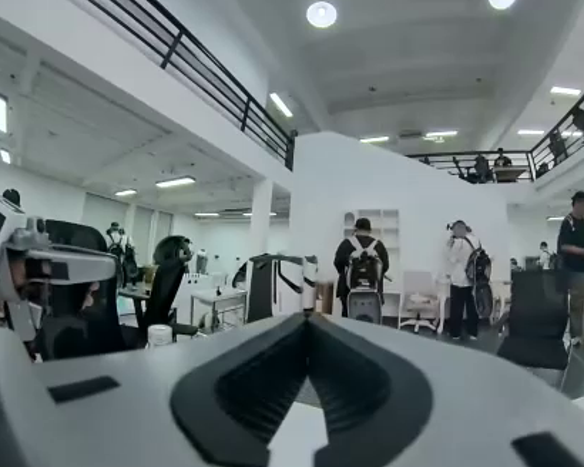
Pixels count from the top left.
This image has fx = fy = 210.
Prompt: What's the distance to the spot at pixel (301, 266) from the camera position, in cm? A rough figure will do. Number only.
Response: 292

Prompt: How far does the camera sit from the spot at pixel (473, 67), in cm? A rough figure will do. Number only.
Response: 339

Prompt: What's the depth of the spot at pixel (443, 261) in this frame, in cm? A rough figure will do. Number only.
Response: 302

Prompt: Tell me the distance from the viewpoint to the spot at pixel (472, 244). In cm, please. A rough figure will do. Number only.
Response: 244

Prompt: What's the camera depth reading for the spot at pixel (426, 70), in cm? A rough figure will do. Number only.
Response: 404

